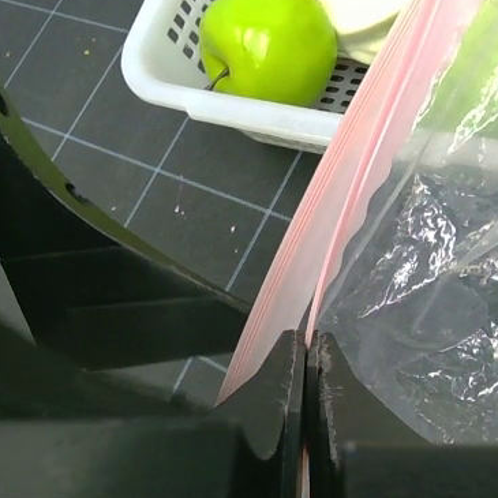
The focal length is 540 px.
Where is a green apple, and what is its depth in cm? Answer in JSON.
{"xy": [268, 32], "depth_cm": 28.9}
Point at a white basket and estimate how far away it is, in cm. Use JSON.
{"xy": [161, 66], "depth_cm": 31.5}
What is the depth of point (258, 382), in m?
0.102
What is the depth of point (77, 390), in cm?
11.1
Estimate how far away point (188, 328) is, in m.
0.188
